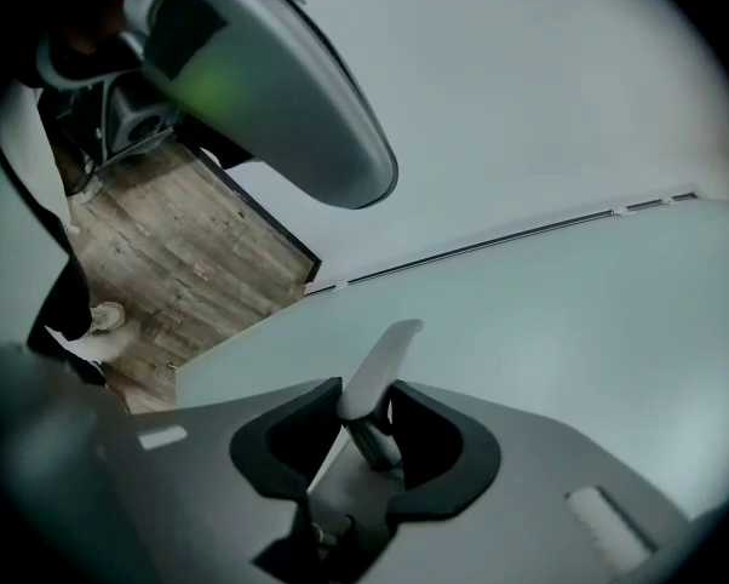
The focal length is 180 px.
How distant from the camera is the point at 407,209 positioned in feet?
2.369

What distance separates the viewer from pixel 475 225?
0.656 meters

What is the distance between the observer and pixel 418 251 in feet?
2.503

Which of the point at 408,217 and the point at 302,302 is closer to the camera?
the point at 408,217

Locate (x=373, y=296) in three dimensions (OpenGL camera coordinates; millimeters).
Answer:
(39, -18, -772)

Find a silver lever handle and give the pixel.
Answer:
[386,350]

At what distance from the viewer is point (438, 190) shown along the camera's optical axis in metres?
0.618

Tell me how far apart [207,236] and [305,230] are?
1.774 feet

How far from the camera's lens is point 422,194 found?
65.0 cm

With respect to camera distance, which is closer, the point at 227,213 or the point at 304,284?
the point at 227,213

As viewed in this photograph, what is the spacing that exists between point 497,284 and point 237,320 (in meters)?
1.129

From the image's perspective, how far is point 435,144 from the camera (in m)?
0.496

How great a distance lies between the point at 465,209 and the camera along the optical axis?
2.070 ft

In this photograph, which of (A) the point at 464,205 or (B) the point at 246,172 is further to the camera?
(B) the point at 246,172

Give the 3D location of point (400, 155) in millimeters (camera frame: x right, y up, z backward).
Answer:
(125, 488, -559)

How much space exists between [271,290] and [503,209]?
46.90 inches

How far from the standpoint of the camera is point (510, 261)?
20.11 inches

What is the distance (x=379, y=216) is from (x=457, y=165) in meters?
0.388
